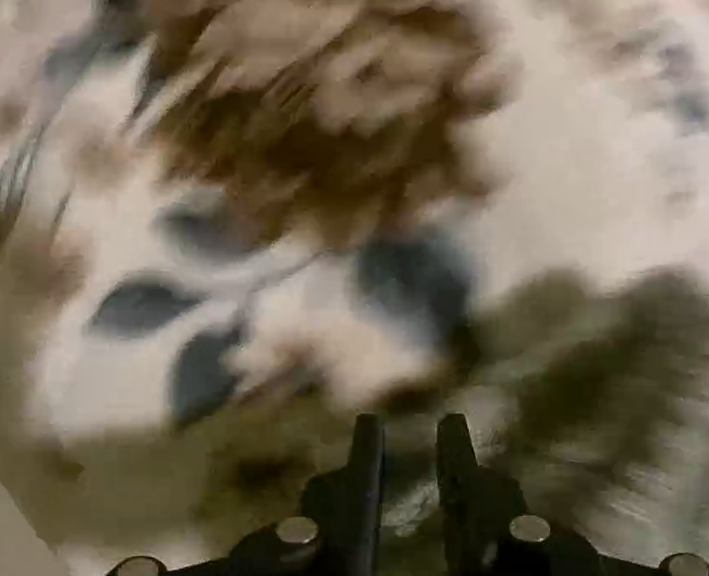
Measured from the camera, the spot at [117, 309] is sixteen centimetres away.
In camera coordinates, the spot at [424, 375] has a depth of seventeen centimetres.
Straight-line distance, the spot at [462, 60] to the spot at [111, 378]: nineteen centimetres.
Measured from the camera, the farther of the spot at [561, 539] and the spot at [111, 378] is the spot at [111, 378].
